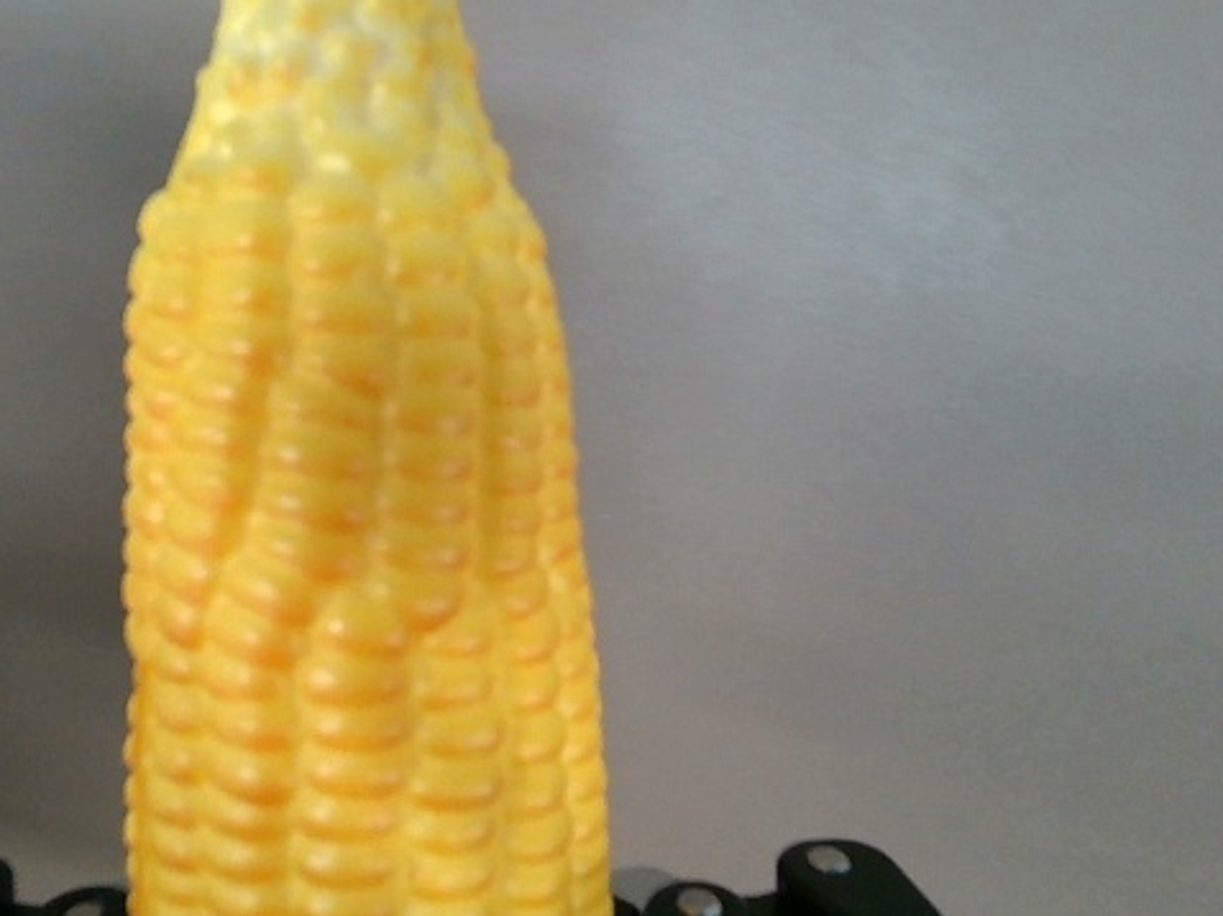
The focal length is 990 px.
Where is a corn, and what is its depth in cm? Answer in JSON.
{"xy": [367, 822], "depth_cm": 8.7}
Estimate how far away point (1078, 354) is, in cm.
27.7
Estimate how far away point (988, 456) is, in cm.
28.6
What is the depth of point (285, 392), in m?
0.086
